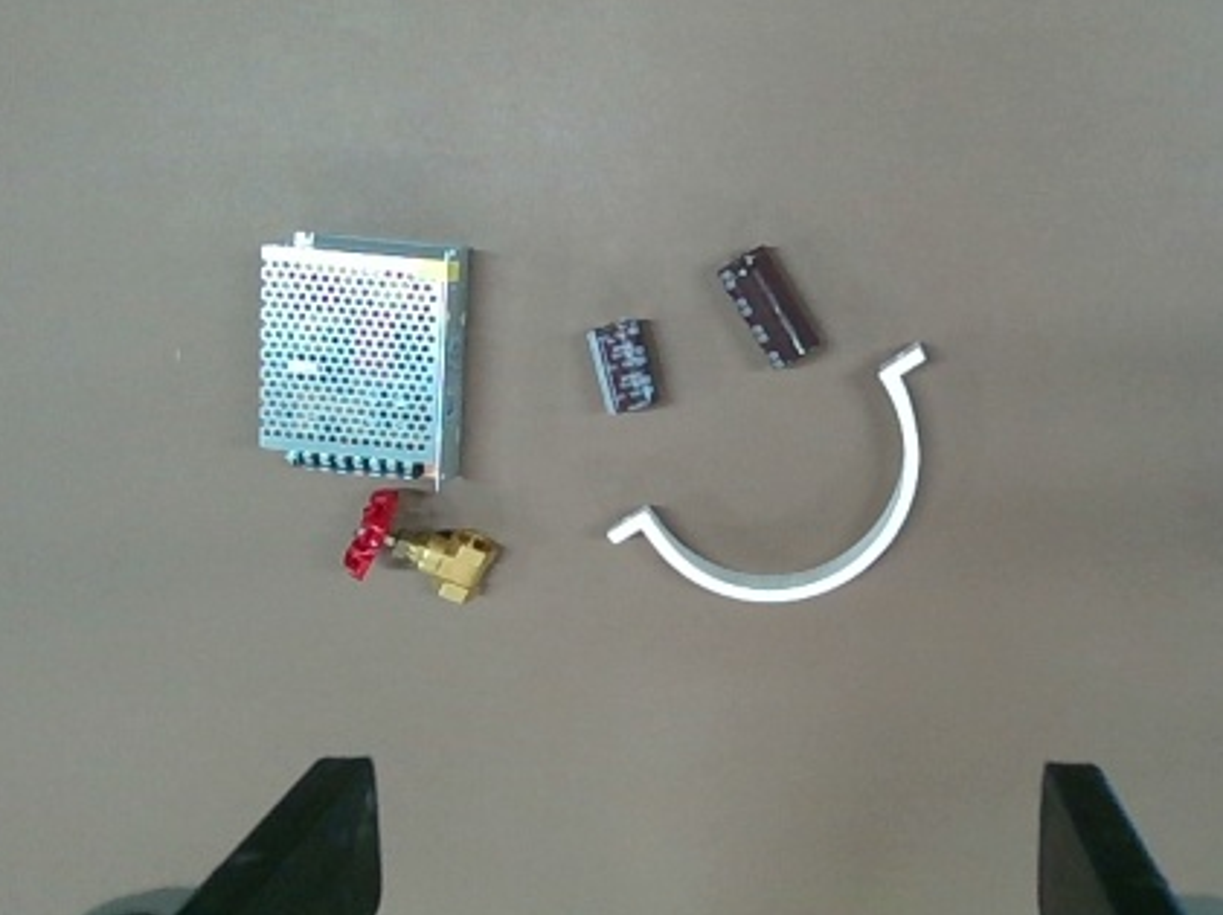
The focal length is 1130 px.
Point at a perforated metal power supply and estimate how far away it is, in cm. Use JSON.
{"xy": [358, 315], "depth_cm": 58.9}
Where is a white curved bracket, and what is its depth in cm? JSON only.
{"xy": [727, 582], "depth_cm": 62.2}
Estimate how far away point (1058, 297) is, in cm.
61.0
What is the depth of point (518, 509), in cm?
64.0
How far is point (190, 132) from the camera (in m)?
0.611
